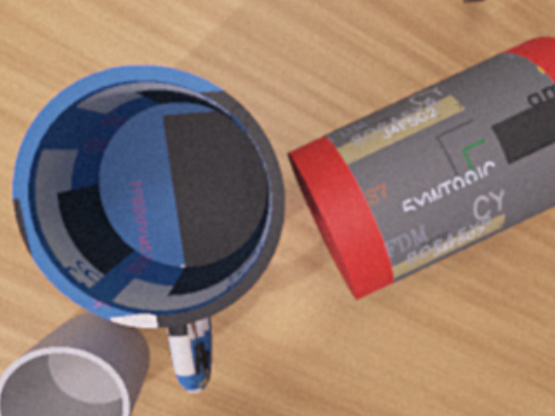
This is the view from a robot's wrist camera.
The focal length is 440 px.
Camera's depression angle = 82°
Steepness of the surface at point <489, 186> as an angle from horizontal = 9°
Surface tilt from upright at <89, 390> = 90°
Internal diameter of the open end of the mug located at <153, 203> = 7 centimeters
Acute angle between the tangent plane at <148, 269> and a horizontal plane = 90°
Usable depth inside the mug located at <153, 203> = 6 centimeters
